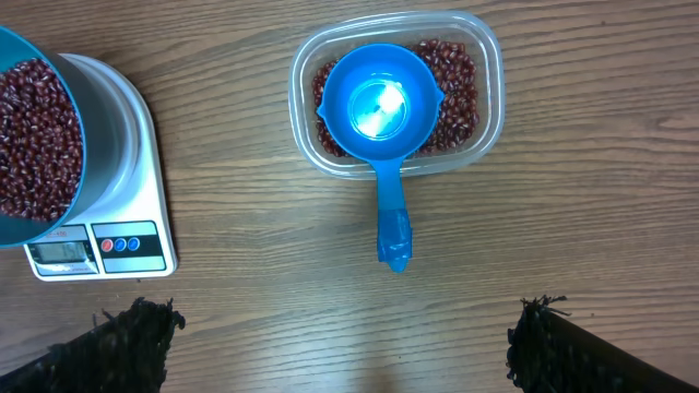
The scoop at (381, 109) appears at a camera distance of 11.8 inches.
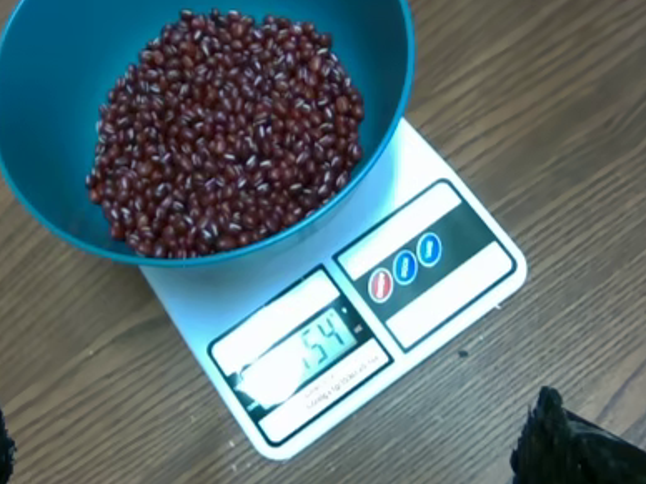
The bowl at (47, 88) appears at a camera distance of 9.2 inches.
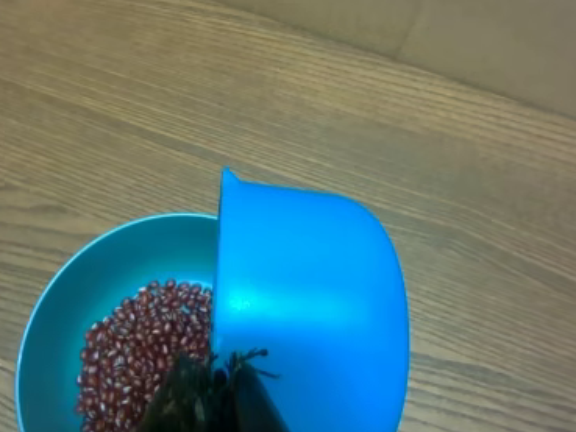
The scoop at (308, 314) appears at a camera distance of 4.1 inches.
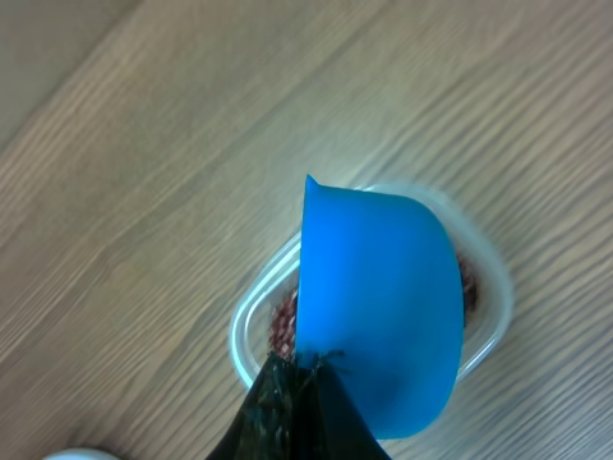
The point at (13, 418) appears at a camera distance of 14.6 inches.
